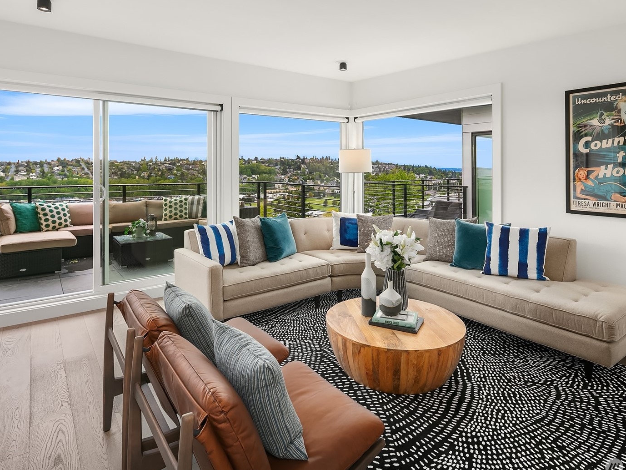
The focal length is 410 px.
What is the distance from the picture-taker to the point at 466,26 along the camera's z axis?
11.5ft

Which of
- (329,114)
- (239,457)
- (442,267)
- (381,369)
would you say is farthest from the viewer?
(329,114)

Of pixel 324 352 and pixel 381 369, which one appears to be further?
pixel 324 352

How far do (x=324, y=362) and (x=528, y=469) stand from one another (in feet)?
4.57

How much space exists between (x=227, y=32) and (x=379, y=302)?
108 inches

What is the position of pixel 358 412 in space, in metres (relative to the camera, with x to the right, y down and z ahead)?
(0.17, 0.65, 1.48)

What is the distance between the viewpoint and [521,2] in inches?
119

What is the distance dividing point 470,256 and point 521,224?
85 centimetres

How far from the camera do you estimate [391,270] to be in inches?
109

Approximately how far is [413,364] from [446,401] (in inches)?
13.2

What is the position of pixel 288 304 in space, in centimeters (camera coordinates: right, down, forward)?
(-25, 73, 424)

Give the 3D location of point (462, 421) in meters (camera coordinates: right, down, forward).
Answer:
(0.81, 1.01, 2.22)

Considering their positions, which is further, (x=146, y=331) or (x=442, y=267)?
(x=442, y=267)

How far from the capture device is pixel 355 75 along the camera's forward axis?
209 inches

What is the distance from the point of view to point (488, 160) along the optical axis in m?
5.08

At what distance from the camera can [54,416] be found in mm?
2249

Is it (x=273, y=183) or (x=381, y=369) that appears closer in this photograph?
(x=381, y=369)

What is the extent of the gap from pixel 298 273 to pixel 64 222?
3.86 m

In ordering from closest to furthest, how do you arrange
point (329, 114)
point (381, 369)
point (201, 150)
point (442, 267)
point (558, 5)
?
point (381, 369) → point (558, 5) → point (442, 267) → point (201, 150) → point (329, 114)

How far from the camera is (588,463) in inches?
75.1

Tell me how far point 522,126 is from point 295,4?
253cm

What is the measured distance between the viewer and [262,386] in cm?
117

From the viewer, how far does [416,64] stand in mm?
4764
